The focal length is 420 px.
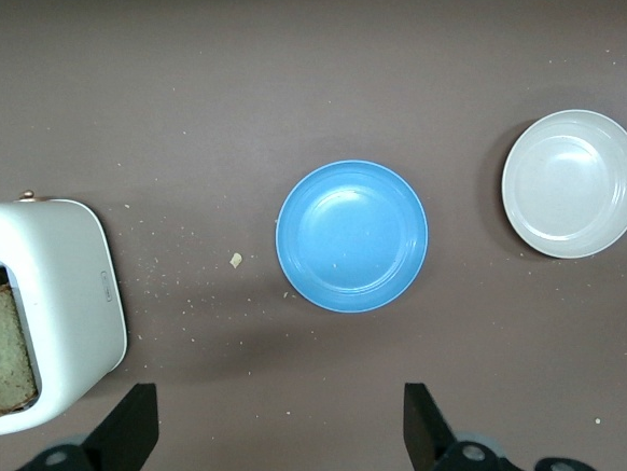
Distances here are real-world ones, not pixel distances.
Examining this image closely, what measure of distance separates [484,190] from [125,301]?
0.505 meters

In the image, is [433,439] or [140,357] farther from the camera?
[140,357]

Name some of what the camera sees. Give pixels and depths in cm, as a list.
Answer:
- toaster (57, 304): 40.1 cm
- blue plate (351, 235): 55.6 cm

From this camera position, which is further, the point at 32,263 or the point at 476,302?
the point at 476,302

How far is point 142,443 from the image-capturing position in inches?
5.36

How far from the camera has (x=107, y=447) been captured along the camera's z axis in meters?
0.113

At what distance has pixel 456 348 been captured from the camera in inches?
23.12

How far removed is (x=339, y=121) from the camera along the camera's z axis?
1.803 ft

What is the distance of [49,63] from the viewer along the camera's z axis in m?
0.516

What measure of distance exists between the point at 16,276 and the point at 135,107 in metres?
0.255

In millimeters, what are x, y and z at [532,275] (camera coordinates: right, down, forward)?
(307, 56, 585)

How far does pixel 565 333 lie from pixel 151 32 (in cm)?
69.5

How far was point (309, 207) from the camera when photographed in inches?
21.54

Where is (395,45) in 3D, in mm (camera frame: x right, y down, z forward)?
(108, -249, 546)

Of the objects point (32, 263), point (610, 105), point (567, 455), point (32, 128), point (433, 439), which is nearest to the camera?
point (433, 439)

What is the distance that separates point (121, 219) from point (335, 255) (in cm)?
28.4

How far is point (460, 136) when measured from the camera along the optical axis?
1.844ft

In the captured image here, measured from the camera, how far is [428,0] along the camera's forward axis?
544mm
